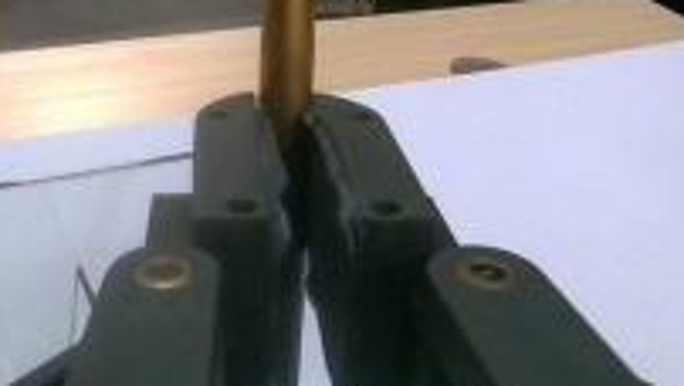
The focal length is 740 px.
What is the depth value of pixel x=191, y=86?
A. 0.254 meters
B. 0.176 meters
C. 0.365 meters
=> C
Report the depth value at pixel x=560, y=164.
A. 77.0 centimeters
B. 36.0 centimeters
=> B
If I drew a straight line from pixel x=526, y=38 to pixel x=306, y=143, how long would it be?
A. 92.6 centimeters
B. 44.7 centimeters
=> B
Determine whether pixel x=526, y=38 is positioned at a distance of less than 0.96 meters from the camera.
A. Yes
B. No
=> A
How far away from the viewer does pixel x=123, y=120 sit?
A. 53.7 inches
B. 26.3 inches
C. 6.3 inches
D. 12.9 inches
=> D
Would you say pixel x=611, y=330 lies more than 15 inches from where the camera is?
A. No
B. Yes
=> A
